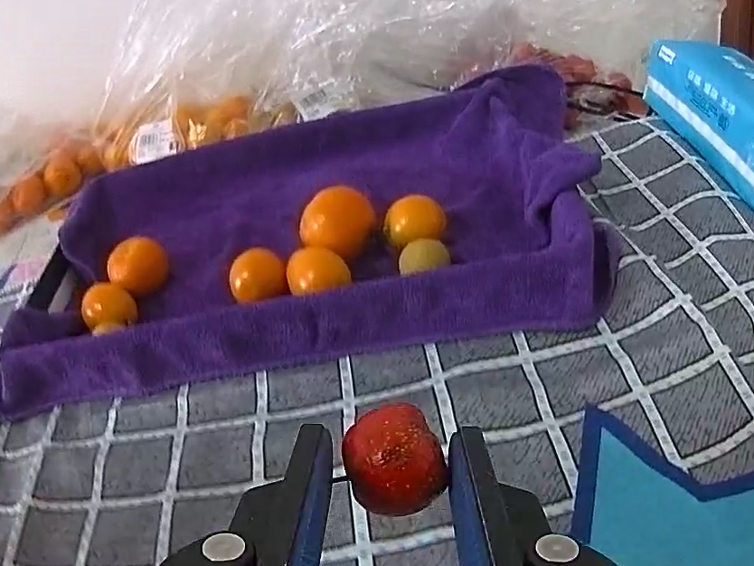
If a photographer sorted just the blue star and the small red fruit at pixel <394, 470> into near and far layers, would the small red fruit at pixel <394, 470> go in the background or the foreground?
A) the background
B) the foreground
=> B
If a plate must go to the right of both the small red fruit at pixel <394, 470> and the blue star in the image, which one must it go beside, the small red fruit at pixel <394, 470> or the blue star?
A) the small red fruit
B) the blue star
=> B
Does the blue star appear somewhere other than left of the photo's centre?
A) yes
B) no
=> A
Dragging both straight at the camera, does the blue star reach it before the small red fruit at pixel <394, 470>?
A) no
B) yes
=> A
